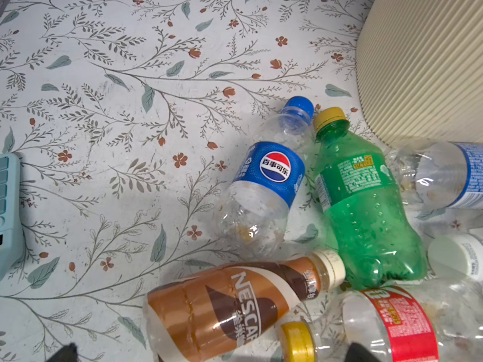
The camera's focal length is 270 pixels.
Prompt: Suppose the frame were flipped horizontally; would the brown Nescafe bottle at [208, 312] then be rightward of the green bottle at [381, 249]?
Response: Yes

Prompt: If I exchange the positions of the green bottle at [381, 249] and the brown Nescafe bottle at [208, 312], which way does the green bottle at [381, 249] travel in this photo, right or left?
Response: Left

